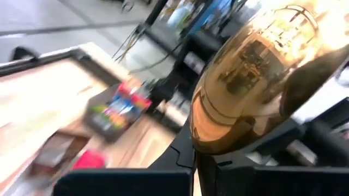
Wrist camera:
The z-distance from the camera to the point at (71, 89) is 59 centimeters.
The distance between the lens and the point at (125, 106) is 55 centimeters.
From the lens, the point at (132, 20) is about 442 centimeters away.
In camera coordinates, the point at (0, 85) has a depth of 45 centimeters.
